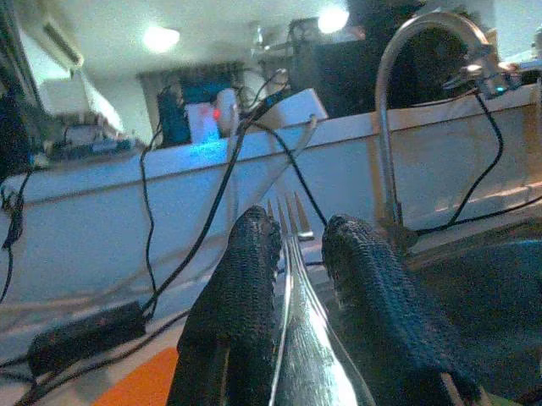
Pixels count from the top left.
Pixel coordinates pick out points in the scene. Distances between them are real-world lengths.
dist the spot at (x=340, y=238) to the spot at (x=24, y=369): 20 in
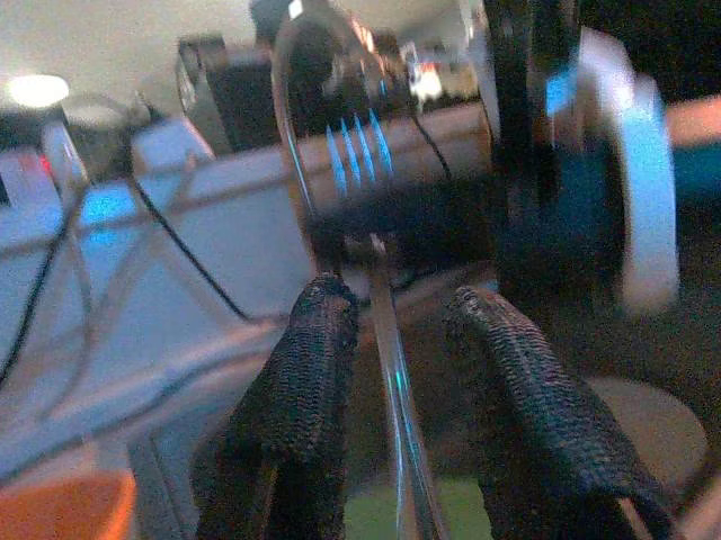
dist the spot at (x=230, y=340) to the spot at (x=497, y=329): 20 in
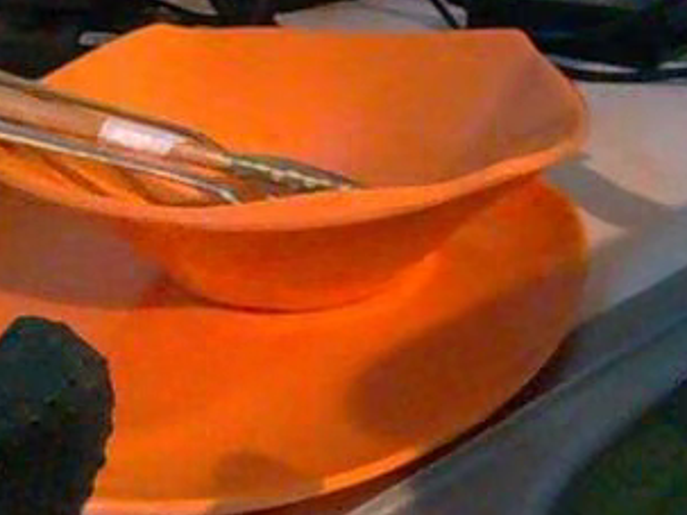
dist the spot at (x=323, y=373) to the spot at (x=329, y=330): 1 in
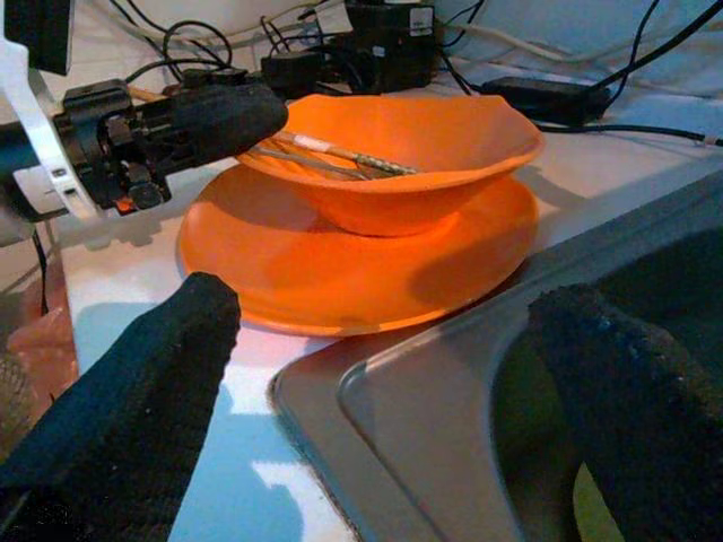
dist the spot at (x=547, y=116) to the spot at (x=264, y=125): 15 in
